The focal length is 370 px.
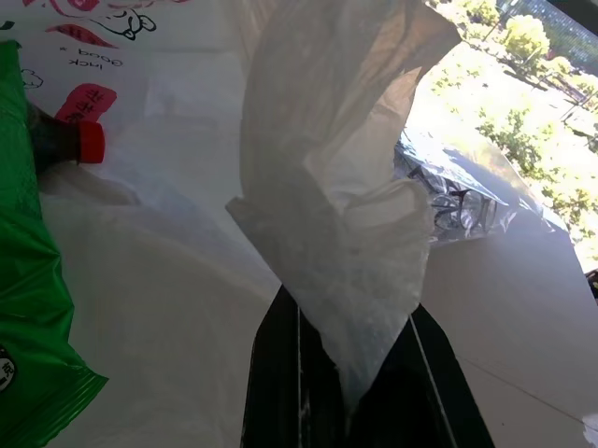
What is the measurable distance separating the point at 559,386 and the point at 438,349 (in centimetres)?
42.8

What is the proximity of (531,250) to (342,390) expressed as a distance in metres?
0.56

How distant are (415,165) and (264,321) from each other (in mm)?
420

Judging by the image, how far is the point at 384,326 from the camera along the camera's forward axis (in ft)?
0.21

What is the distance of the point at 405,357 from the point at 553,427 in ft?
1.29

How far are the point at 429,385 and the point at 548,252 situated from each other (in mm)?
604

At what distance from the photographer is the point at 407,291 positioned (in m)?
0.07

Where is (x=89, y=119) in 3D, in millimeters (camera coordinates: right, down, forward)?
(-158, -81, 283)

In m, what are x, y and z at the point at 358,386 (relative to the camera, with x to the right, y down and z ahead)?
(0.011, 0.028, 0.061)

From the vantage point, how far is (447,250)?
16.30 inches

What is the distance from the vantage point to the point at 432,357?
6.0cm

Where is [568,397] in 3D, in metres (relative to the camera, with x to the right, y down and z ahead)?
(0.283, 0.180, 0.371)

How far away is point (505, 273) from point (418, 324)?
45.9cm

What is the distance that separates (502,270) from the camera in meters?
0.45

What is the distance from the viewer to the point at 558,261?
0.54 meters

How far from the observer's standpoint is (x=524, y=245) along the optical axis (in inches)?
19.99

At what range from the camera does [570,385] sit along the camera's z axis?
38.3 cm

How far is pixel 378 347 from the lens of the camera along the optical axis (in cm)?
6.2
